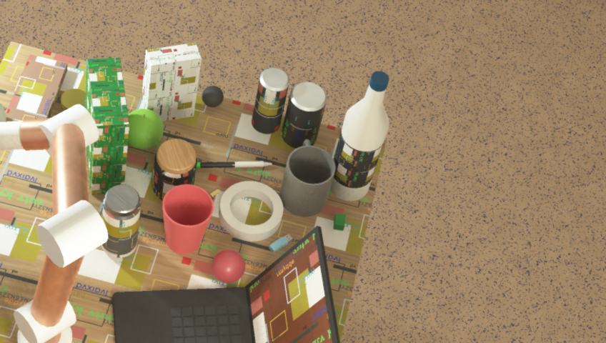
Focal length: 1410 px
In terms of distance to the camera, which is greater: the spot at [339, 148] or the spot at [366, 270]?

spot at [366, 270]

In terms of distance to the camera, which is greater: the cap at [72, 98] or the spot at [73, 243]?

cap at [72, 98]

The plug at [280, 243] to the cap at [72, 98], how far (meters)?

0.47

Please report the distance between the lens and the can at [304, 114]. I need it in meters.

2.48

